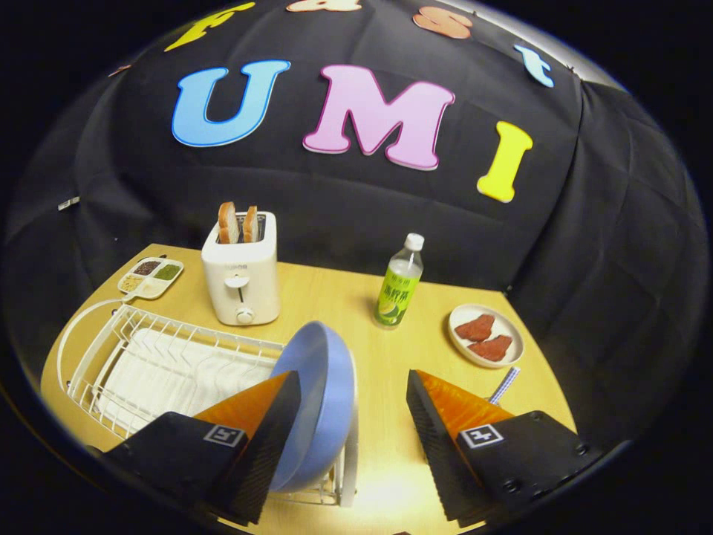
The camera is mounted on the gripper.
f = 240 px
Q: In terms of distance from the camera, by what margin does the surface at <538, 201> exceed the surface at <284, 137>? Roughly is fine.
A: approximately 18 cm
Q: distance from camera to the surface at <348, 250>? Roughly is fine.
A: approximately 68 cm
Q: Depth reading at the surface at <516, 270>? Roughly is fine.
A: approximately 83 cm
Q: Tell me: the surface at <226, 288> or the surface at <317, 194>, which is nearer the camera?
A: the surface at <226, 288>
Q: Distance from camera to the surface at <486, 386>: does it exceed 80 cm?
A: no
